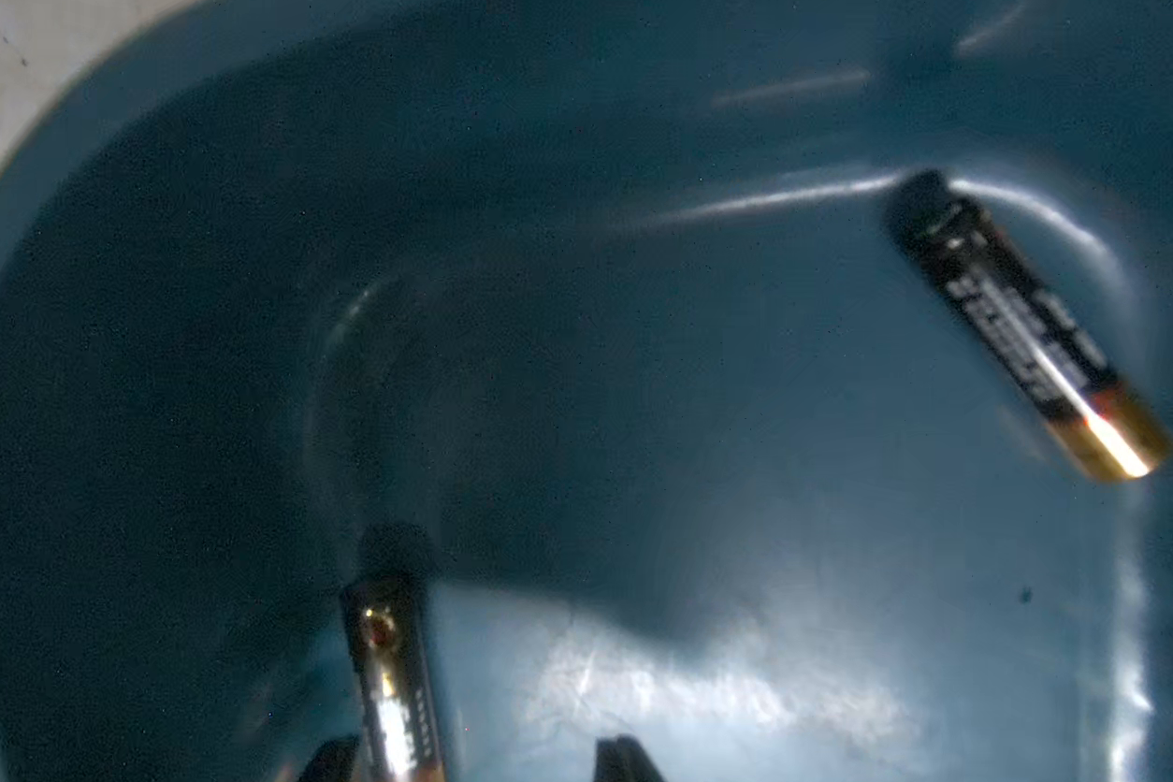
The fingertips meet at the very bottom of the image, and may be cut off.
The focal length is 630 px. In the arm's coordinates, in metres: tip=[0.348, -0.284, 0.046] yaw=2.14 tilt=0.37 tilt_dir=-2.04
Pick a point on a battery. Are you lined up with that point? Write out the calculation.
Battery: pixel (402, 722)
Spot straight below the gripper: (520, 671)
Offset right in the image ≈ -0.022 m
Offset up in the image ≈ -0.008 m
Image right, in the arm's axes = (cos(yaw), sin(yaw)) = (cos(2.14), sin(2.14)) = (-0.539, 0.842)
Image up, in the arm's axes = (-sin(yaw), cos(yaw)) = (-0.842, -0.539)
Move = offset right * image right + offset up * image up = -0.022 * (-0.539, 0.842) + (-0.008) * (-0.842, -0.539) = (0.019, -0.014) m
Goal = tip + move = (0.348, -0.284) + (0.019, -0.014) = (0.367, -0.298) m
Distance to move = sqrt(0.019^2 + (-0.014)^2) = 0.024 m
Lined up (within 0.02 m)? 0.024 >= 0.02, so no
